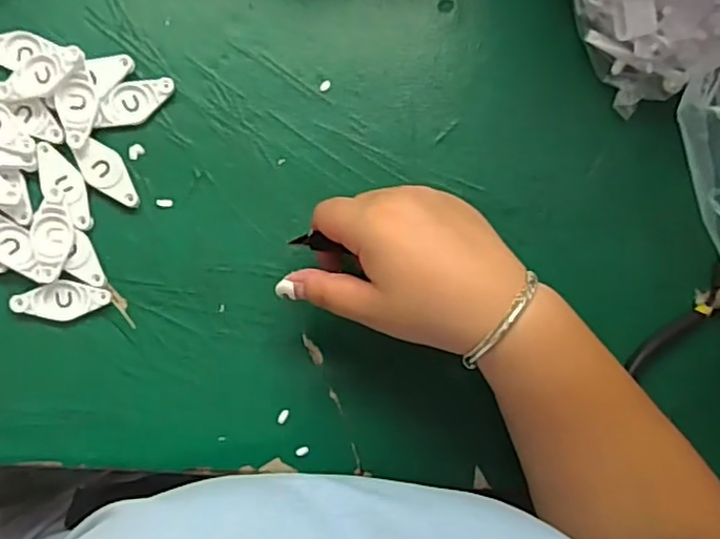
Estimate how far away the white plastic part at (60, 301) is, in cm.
38.8
